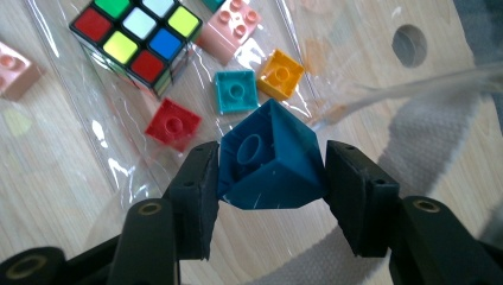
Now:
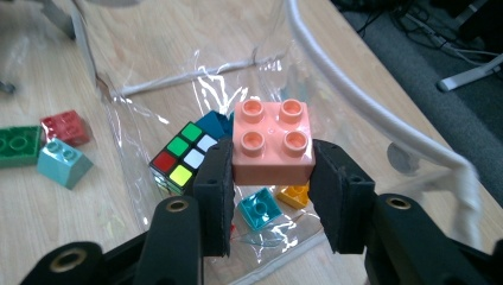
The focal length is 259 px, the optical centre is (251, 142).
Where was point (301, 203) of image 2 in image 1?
[284, 94]
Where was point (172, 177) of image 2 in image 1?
[108, 49]
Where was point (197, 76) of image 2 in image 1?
out of view
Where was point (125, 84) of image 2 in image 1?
out of view
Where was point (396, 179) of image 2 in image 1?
[396, 71]
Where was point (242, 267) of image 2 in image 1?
hidden
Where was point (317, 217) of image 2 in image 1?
[300, 112]
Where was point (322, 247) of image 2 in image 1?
hidden
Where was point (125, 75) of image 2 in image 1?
out of view
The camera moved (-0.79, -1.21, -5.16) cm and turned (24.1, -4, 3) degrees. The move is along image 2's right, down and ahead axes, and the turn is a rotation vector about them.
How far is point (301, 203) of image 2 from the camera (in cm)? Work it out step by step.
In image 1: (284, 94)
Lens distortion: small
Without the rotation = (284, 94) rotated by (-24.1, 4, -3) degrees = (304, 203)
Parallax in x = 304 - 301 = 3 px, too small to triangulate
Depth by eye: about 27.0 cm
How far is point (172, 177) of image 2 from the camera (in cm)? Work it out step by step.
In image 1: (108, 49)
Lens distortion: small
Without the rotation = (108, 49) rotated by (-24.1, 4, -3) degrees = (136, 169)
Parallax in x = 136 - 172 = -36 px
Pixels from centre = 136 - 251 = -115 px
Depth = (focal length * move right - pixels from centre * move ahead) / parallax = (259 * (-0.79) - (-115) * (-5.16)) / (-36) = (-204.61 - 593.4) / (-36) = -798.01 / (-36) = 22.2 cm
